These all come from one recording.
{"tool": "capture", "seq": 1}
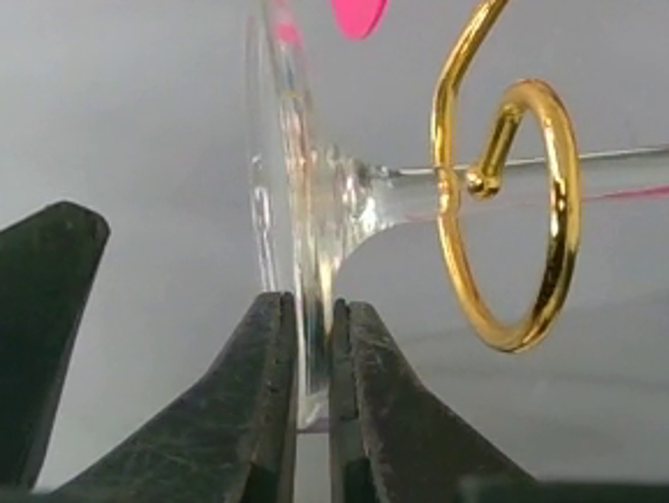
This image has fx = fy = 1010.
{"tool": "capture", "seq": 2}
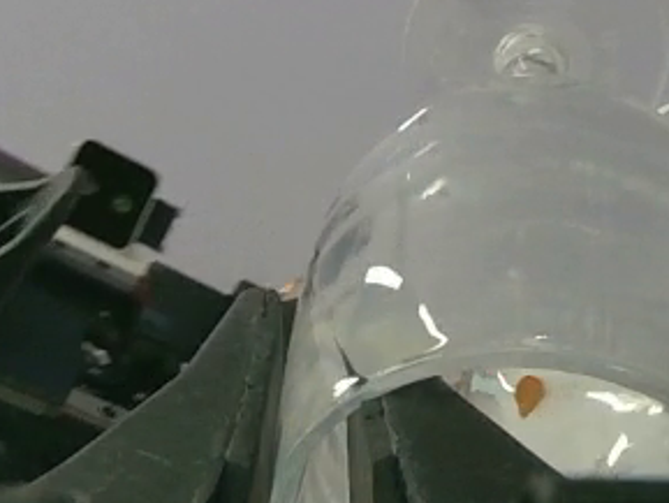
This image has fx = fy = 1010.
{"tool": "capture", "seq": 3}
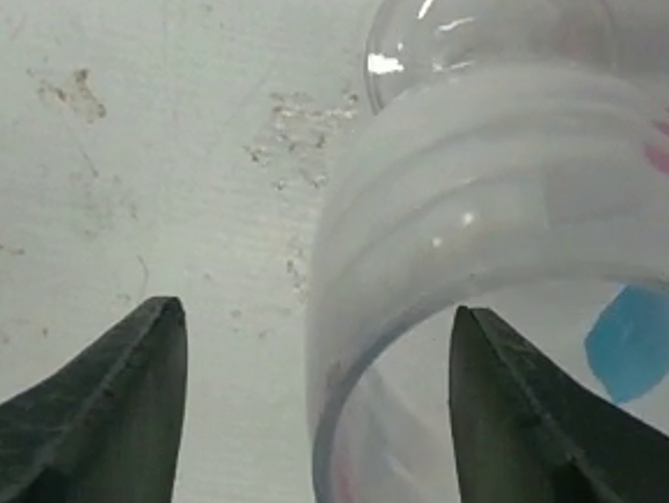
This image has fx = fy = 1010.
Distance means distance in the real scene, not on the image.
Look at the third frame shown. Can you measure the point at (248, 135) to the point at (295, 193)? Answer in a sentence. A string stretched from the point at (248, 135) to the point at (295, 193) would measure 22 millimetres.
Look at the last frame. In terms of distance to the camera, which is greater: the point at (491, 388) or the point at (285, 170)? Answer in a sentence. Depth comparison of the point at (491, 388) and the point at (285, 170): the farther is the point at (285, 170).
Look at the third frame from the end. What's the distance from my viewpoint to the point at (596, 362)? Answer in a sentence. The depth of the point at (596, 362) is 574 millimetres.
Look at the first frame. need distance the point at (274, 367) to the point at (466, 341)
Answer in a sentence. The distance separating the point at (274, 367) and the point at (466, 341) is roughly 448 millimetres.
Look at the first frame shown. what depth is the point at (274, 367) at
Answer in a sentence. The point at (274, 367) sits 114 millimetres from the camera.
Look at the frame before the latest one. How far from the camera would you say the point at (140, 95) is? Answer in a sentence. Along the camera's viewing axis, the point at (140, 95) is 859 millimetres out.
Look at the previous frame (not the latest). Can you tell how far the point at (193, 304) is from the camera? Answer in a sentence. The range from the camera to the point at (193, 304) is 414 millimetres.
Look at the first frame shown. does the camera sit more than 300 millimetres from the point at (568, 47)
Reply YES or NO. YES
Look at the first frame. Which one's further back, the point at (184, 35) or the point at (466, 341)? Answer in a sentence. Between the point at (184, 35) and the point at (466, 341), the one lying at greater depth is the point at (466, 341).
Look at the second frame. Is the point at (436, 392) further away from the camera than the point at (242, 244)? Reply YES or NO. NO
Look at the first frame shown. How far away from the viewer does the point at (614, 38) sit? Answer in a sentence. Relative to the camera, the point at (614, 38) sits at a depth of 460 millimetres.
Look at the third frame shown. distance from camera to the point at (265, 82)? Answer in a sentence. From the lens, the point at (265, 82) is about 290 millimetres away.
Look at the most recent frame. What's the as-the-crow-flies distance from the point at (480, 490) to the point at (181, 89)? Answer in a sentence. Between the point at (480, 490) and the point at (181, 89), the distance is 200 millimetres.
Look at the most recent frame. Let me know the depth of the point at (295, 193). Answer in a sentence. From the lens, the point at (295, 193) is about 301 millimetres away.
